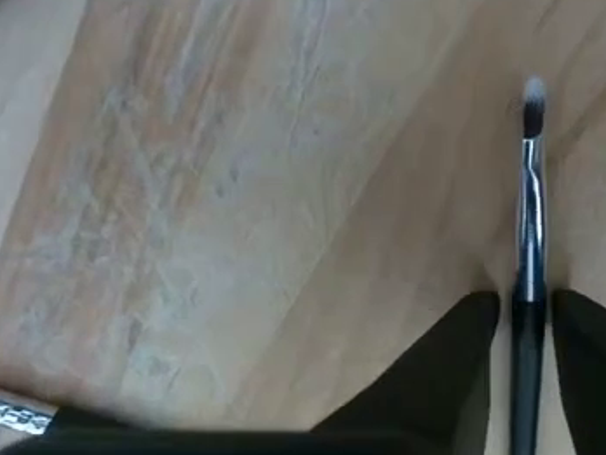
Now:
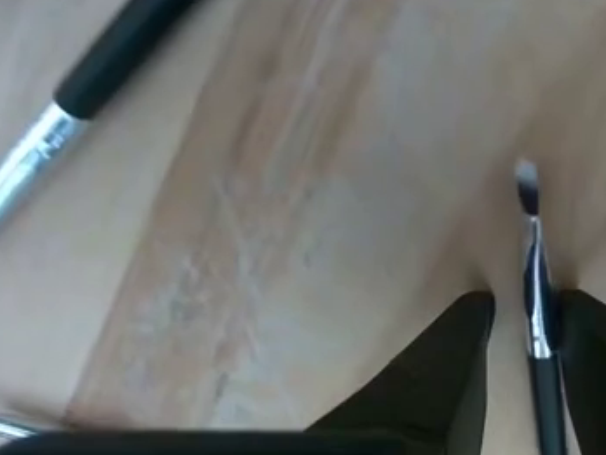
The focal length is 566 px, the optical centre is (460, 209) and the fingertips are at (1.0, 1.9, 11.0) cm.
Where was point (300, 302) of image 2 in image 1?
[216, 238]
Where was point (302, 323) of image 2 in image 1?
[220, 259]
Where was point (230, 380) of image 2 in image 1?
[143, 328]
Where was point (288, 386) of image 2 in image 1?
[208, 335]
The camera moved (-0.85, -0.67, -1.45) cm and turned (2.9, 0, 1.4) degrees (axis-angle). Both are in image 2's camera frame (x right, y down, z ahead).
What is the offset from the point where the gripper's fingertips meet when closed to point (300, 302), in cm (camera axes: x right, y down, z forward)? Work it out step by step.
In image 1: (216, 238)
Lens distortion: small
Corrected for the turn = (216, 238) rotated by (-2.9, 0, -1.4) degrees = (216, 273)
Parallax in x = 216 - 300 = -84 px
Pixels from centre = 216 - 460 = -244 px
Depth = (focal length * move right - pixels from centre * move ahead) / parallax = (566 * (-0.85) - (-244) * (-1.45)) / (-84) = (-481.1 - 353.8) / (-84) = -834.9 / (-84) = 9.9 cm
Right of the camera = (x - centre x) * depth / focal length = (300 - 460) * 9.9 / 566 = -2.8 cm
Down from the camera = (y - centre y) * depth / focal length = (302 - 209) * 9.9 / 566 = 1.6 cm
From the fingertips = (right, down, depth) - fingertips = (-2.8, 1.6, 9.9) - (1.0, 1.9, 11.0) = (-3.8, -0.3, -1.1) cm
Would closing now pinch that exact spot? maybe
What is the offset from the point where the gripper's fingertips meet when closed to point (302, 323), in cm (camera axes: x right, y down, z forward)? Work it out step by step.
In image 1: (220, 259)
Lens distortion: small
Corrected for the turn = (220, 259) rotated by (-2.9, 0, -1.4) degrees = (220, 294)
Parallax in x = 220 - 302 = -82 px
Pixels from centre = 220 - 460 = -240 px
Depth = (focal length * move right - pixels from centre * move ahead) / parallax = (566 * (-0.85) - (-240) * (-1.45)) / (-82) = (-481.1 - 348) / (-82) = -829.1 / (-82) = 10.1 cm
Right of the camera = (x - centre x) * depth / focal length = (302 - 460) * 10.1 / 566 = -2.8 cm
Down from the camera = (y - centre y) * depth / focal length = (323 - 209) * 10.1 / 566 = 2.0 cm
From the fingertips = (right, down, depth) - fingertips = (-2.8, 2.0, 10.1) - (1.0, 1.9, 11.0) = (-3.8, 0.1, -0.9) cm
Would closing now pinch that exact spot? maybe
